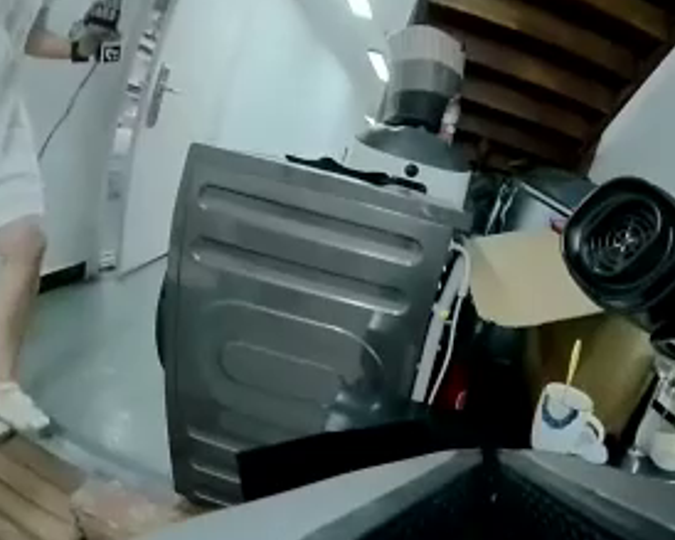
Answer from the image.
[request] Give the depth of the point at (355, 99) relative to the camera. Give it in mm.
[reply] 3675 millimeters
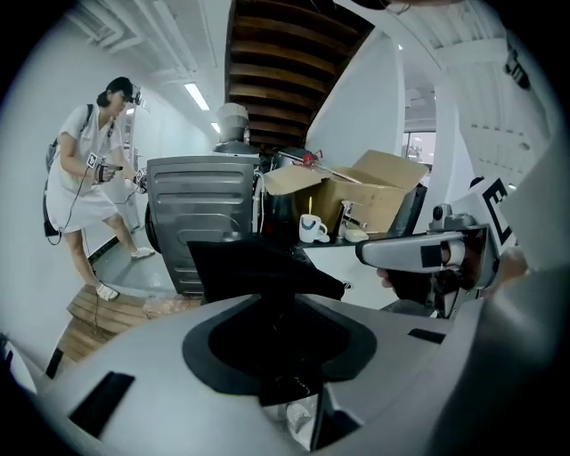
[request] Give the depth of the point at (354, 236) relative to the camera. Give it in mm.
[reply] 572 millimeters
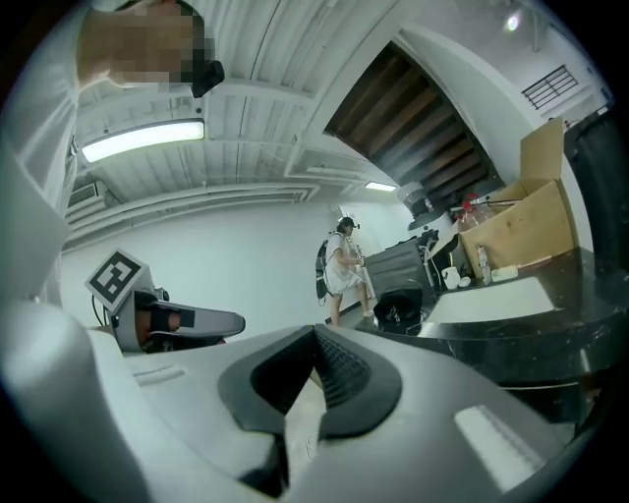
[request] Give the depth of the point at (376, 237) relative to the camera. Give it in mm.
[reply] 3346 millimeters
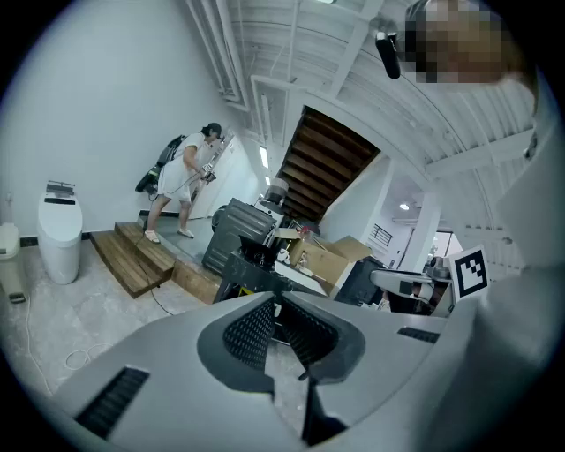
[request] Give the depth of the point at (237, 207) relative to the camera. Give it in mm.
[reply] 1325 millimeters
